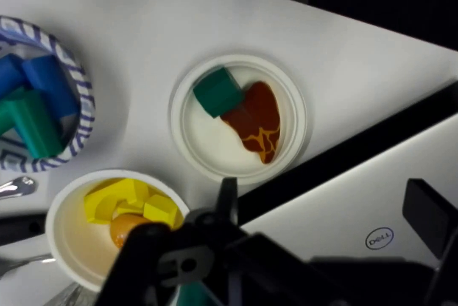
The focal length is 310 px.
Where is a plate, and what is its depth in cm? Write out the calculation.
Pixel: (204, 145)
Endpoints: (190, 71), (286, 167)
Size in the image = sqrt((286 - 190)**2 + (167 - 71)**2) = 136 px
Actual size ~ 15.4 cm
Depth = focal length * actual size / size in the image = 310 * 15.4 / 136 = 35.1 cm
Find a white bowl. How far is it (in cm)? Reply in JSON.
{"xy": [57, 230], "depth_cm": 32.4}
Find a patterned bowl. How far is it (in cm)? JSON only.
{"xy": [87, 111], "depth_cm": 30.7}
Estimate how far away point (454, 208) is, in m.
0.128
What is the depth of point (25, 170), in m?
0.320
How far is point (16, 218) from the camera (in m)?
0.364
